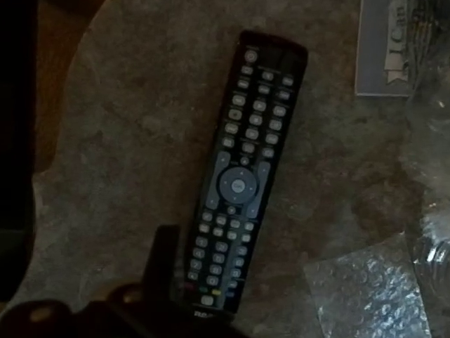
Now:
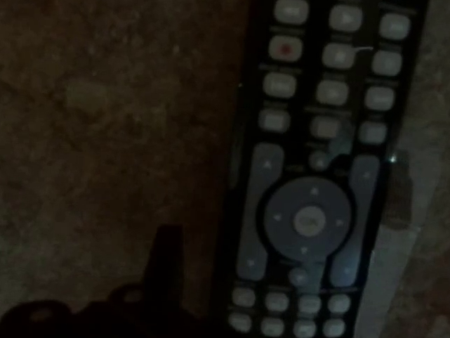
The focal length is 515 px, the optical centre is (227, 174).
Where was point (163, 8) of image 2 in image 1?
[189, 90]
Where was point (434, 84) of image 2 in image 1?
[305, 137]
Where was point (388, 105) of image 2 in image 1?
[275, 142]
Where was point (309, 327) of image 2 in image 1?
[234, 234]
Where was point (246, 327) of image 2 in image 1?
[206, 230]
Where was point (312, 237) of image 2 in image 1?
[238, 193]
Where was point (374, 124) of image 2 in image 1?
[268, 149]
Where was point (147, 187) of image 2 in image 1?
[171, 167]
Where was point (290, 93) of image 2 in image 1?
[235, 132]
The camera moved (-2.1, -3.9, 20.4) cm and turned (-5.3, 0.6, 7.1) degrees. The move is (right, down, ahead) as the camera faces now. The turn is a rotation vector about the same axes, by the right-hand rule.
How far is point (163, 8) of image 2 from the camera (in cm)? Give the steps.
Match in image 1: (189, 90)
Lens distortion: small
Without the rotation = (189, 90) rotated by (5.3, -0.6, -7.1) degrees = (170, 46)
Disparity in y = 46 - 8 = 38 px
Pixels from centre = 46 - 174 = -128 px
Depth = (focal length × move down - pixels from centre × move ahead) / disparity = (515 × (-3.9) - (-128) × 20.4) / 38 = (-2008.5 - (-2611.2)) / 38 = 602.7 / 38 = 15.9 cm
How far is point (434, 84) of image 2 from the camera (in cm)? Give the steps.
Match in image 1: (305, 137)
Lens distortion: small
Without the rotation = (305, 137) rotated by (5.3, -0.6, -7.1) degrees = (292, 80)
Disparity in x = 292 - 434 = -142 px
Pixels from centre = 292 - 227 = 65 px
Depth = (focal length × move right - pixels from centre × move ahead) / disparity = (515 × (-2.1) - 65 × 20.4) / (-142) = (-1081.5 - 1326) / (-142) = -2407.5 / (-142) = 17.0 cm
